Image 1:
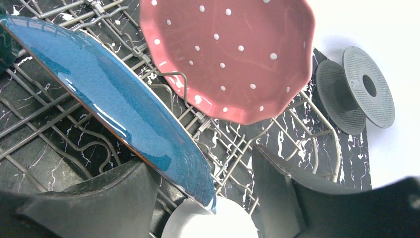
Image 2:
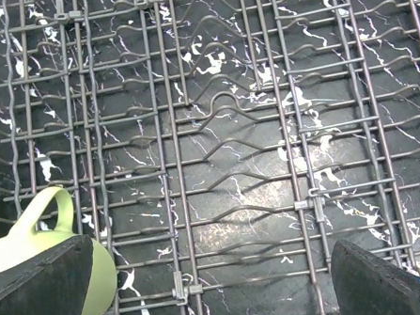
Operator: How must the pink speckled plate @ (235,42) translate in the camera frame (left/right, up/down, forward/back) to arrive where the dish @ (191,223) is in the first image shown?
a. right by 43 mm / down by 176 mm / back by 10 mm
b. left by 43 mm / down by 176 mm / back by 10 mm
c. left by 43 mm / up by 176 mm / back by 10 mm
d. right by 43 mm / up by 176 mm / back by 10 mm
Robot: b
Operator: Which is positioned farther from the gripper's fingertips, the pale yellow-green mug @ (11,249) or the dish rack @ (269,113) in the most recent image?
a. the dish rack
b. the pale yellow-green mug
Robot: a
